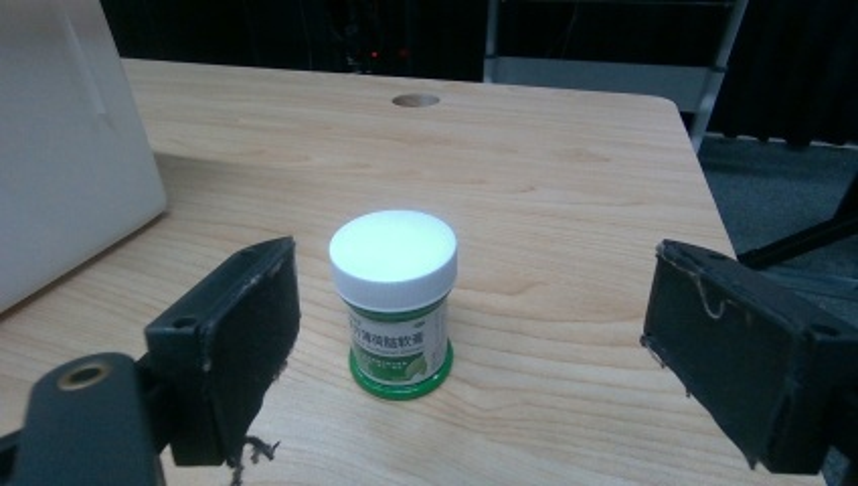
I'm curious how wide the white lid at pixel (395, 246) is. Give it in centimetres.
Around 3.7 centimetres across.

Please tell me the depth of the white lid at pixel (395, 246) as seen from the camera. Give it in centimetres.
Approximately 13.6 centimetres.

